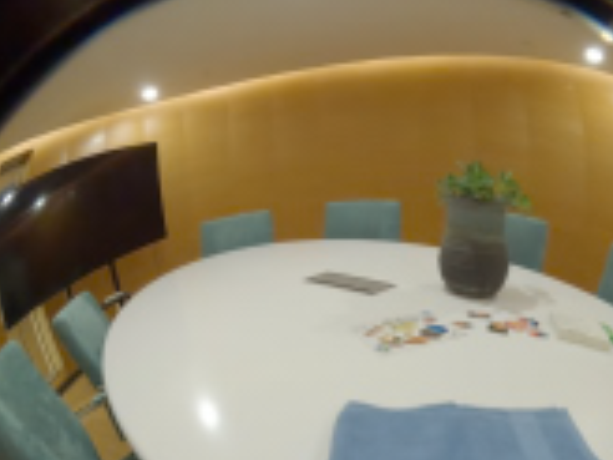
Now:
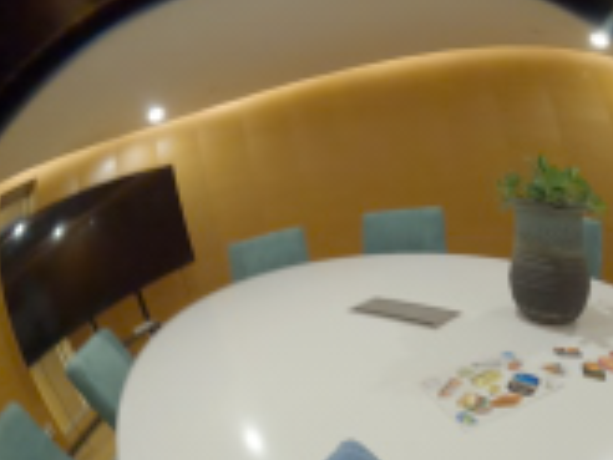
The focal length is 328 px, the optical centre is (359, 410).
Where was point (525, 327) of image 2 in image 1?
[448, 297]
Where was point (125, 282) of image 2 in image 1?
[99, 253]
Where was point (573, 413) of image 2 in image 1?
[470, 351]
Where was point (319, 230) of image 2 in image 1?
[286, 214]
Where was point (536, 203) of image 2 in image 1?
[462, 198]
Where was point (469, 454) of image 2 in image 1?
[380, 369]
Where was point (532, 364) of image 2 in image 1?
[445, 320]
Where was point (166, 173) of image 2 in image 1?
[150, 151]
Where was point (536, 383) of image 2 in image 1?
[443, 331]
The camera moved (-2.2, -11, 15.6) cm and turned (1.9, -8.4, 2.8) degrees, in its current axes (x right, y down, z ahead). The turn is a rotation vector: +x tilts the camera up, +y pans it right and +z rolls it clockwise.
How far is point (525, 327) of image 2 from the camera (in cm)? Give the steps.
Same point in image 1: (448, 297)
Lens distortion: too large to triangulate
Depth by eye ≈ 64.8 cm
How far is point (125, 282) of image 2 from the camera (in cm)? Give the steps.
Same point in image 1: (99, 253)
Lens distortion: too large to triangulate
Depth by eye ≈ 202.0 cm
